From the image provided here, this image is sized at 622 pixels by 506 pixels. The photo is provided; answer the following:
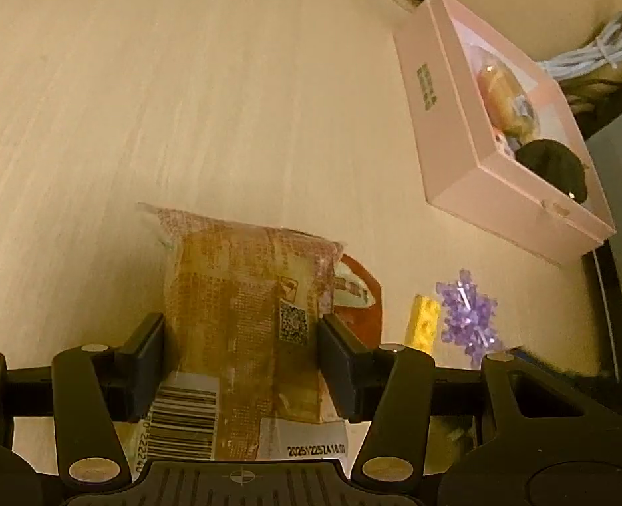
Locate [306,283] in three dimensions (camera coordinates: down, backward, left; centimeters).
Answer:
(0.9, -15.5, 0.1)

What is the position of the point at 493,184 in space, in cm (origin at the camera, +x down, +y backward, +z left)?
(-4.1, -30.9, -11.7)

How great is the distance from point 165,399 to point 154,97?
0.528ft

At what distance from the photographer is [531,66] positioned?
42.7 cm

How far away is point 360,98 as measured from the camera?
1.083 ft

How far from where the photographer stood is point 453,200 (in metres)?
0.322

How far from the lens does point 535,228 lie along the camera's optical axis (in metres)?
0.354

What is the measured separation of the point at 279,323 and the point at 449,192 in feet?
0.666

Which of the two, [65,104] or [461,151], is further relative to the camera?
[461,151]

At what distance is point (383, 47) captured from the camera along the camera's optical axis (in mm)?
381

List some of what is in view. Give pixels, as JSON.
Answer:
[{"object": "clear-wrapped bread packet", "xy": [239, 298]}]

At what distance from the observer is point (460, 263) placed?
1.048 ft

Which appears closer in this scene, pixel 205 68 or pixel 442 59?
pixel 205 68

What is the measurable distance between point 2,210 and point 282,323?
115 millimetres

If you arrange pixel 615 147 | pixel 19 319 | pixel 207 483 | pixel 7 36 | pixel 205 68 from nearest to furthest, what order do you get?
1. pixel 207 483
2. pixel 19 319
3. pixel 7 36
4. pixel 205 68
5. pixel 615 147

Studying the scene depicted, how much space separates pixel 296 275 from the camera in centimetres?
15.4

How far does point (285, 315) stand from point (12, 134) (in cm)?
13.6

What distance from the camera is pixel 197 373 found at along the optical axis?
0.130m
